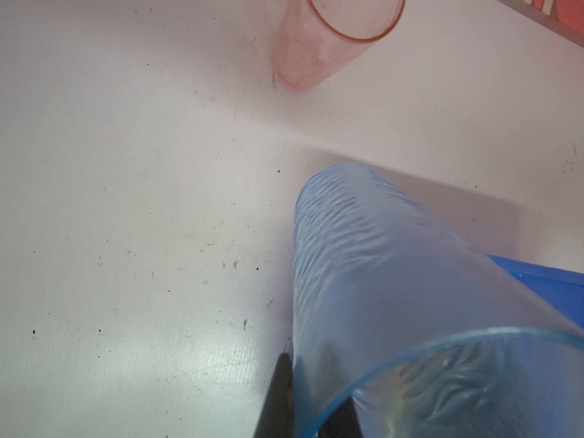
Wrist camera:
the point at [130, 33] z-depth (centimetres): 28.4
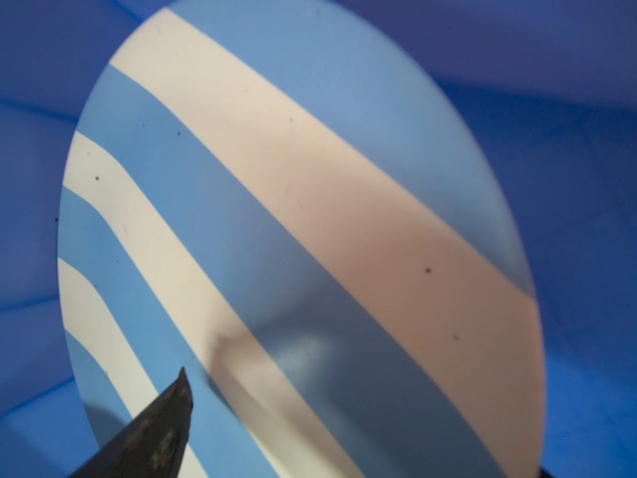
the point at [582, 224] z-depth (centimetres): 10.8
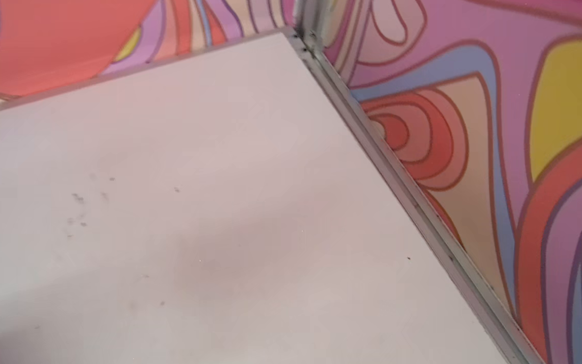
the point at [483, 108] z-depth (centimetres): 33.6
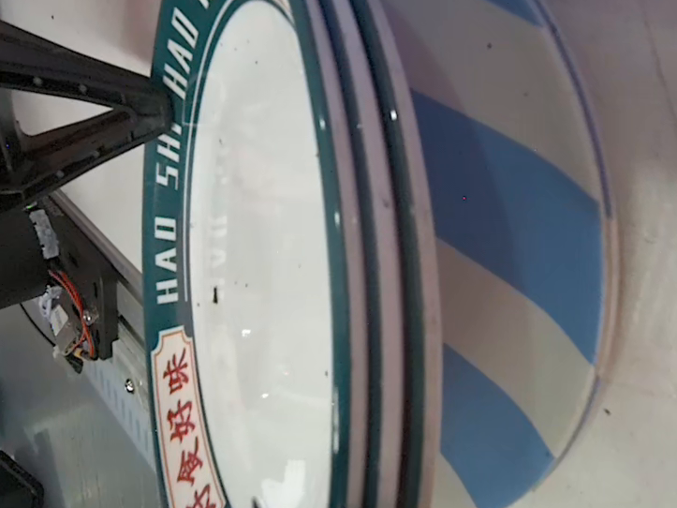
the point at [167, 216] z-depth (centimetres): 25.3
